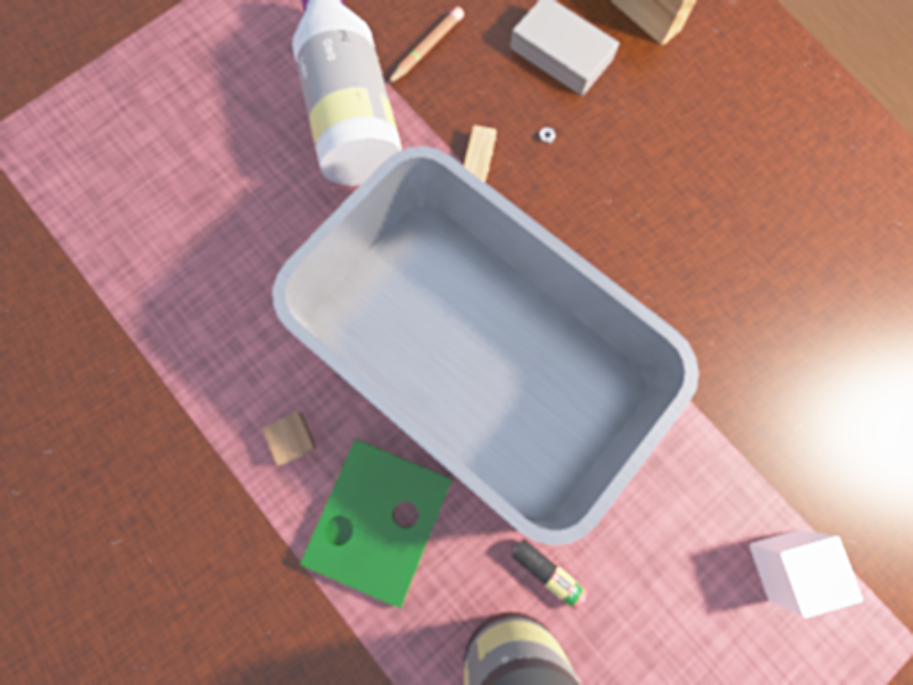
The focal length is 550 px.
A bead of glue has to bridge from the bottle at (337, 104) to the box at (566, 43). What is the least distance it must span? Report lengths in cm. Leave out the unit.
10.7
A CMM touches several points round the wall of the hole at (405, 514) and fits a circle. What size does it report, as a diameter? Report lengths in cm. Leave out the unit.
1.7
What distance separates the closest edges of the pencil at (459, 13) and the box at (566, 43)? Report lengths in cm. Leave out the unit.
4.6
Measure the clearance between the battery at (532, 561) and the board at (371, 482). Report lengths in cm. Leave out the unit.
5.2
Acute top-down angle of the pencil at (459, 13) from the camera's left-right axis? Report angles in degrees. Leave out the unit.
50
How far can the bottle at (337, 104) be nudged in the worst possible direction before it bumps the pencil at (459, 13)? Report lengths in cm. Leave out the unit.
1.2
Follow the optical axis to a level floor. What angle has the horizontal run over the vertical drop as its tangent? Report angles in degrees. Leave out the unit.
12
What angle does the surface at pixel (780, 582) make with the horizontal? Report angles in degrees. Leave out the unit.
90
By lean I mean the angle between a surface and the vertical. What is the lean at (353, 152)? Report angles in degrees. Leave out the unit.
0
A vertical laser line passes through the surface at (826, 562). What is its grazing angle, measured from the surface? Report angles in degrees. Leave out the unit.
90
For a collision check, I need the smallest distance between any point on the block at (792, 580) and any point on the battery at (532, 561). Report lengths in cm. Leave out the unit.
11.2
